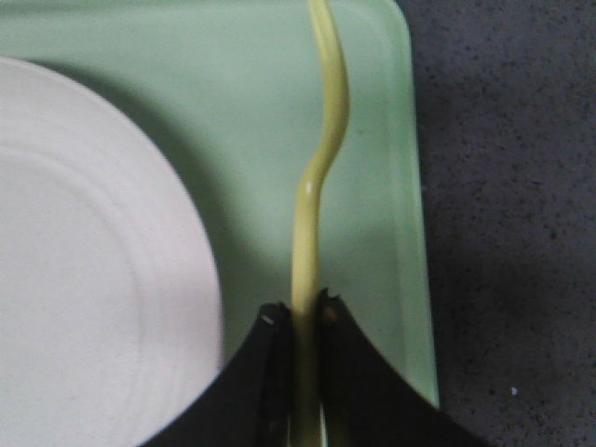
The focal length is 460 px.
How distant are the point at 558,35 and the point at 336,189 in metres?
0.121

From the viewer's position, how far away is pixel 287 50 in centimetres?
20.3

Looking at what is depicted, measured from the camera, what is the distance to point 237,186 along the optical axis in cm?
19.6

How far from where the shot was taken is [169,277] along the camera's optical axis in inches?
7.39

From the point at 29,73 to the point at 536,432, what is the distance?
0.793 ft

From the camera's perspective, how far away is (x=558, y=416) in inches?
7.30

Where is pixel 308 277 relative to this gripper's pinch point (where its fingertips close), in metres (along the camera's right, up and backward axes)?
(0.000, 0.015, -0.001)

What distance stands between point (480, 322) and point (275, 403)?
14.4cm

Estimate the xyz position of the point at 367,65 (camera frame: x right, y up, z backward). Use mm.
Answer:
(32, 64, -202)

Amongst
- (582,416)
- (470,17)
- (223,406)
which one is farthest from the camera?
(470,17)

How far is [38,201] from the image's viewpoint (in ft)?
0.634

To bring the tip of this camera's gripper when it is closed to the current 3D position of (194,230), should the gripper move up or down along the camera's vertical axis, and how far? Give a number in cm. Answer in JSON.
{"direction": "up", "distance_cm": 2.6}

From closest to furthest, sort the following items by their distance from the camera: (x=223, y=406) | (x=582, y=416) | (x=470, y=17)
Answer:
(x=223, y=406)
(x=582, y=416)
(x=470, y=17)

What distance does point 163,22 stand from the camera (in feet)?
0.673

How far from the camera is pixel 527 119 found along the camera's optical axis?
20.1 cm

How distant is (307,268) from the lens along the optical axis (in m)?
0.119

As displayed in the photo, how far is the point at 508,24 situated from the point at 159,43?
156 mm

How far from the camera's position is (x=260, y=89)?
0.659 feet

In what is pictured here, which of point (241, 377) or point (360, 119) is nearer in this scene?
point (241, 377)

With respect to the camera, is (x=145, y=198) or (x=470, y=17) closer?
(x=145, y=198)

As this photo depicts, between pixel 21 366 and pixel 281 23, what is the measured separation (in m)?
0.180

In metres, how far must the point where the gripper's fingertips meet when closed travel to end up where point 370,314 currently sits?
0.078

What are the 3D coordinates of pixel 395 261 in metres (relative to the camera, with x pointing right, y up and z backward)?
(0.042, -0.020, -0.191)

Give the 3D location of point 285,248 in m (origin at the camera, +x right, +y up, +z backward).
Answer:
(-0.004, -0.015, -0.192)

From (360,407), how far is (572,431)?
16.4 centimetres

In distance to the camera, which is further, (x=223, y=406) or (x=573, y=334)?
(x=573, y=334)

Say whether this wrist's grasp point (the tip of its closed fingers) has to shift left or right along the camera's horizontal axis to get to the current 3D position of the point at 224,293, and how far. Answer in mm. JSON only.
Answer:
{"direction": "left", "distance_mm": 32}
